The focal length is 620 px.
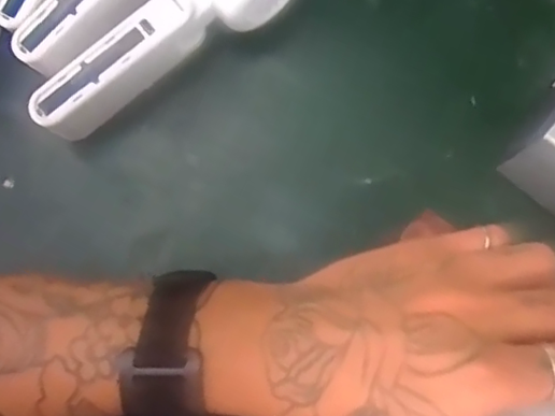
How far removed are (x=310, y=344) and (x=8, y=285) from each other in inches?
5.49

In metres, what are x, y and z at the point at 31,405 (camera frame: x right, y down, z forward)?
(-0.103, 0.083, 0.273)

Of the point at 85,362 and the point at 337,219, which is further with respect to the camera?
the point at 337,219

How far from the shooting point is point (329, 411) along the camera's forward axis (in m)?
0.253

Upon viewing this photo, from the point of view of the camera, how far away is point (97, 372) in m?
0.269

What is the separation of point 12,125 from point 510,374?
0.950ft

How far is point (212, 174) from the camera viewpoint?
361mm

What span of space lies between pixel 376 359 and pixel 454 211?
13.1 centimetres

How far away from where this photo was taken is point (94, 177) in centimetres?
35.6

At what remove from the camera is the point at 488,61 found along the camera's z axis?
1.176 ft

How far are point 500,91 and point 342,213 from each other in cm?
11.7

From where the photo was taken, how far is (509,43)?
14.13 inches

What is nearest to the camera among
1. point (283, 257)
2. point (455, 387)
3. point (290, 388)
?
point (455, 387)

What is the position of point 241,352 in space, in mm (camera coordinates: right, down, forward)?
(-15, 59, 265)

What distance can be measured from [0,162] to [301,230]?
0.570ft

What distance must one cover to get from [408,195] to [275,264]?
8.4 centimetres

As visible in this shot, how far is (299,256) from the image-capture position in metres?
0.350

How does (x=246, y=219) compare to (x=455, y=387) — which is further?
(x=246, y=219)

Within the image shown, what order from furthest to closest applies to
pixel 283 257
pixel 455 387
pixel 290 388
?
pixel 283 257 → pixel 290 388 → pixel 455 387

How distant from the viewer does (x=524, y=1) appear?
1.181ft

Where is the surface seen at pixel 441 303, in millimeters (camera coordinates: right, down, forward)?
(66, 38, 249)

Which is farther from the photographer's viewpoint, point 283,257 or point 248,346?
point 283,257

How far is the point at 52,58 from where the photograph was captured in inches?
13.13
